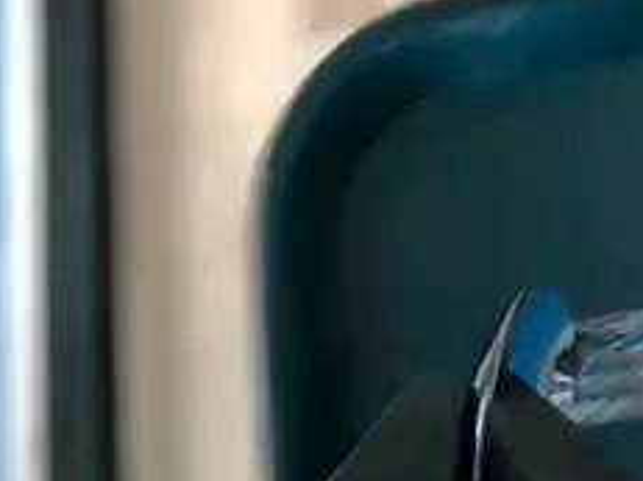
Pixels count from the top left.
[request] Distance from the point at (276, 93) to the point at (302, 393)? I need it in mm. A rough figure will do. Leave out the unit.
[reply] 94
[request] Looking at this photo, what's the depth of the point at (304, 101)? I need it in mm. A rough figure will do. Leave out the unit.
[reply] 252
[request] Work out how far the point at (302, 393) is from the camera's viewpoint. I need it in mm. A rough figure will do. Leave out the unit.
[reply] 253
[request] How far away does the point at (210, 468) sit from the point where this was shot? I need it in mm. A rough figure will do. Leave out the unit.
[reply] 279
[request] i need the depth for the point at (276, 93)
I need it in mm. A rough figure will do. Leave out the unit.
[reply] 283
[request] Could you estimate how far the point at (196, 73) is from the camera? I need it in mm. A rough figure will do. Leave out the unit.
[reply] 295
